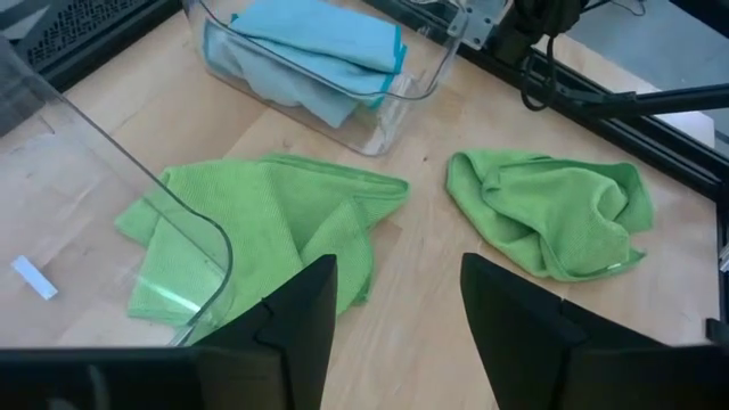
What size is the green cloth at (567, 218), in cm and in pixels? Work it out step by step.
True size ≈ 19.6 cm
Edge pixels: (460, 207), (649, 228)
Apparent size = sqrt((649 - 460)^2 + (228 - 207)^2) = 190 px
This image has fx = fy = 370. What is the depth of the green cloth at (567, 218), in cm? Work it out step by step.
Depth = focal length * true size / apparent size = 370 * 19.6 / 190 = 38.2 cm
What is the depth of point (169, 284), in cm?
29.4
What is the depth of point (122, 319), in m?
0.28
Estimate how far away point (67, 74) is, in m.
0.35
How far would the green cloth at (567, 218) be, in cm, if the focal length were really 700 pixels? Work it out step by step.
Depth = focal length * true size / apparent size = 700 * 19.6 / 190 = 72.2 cm
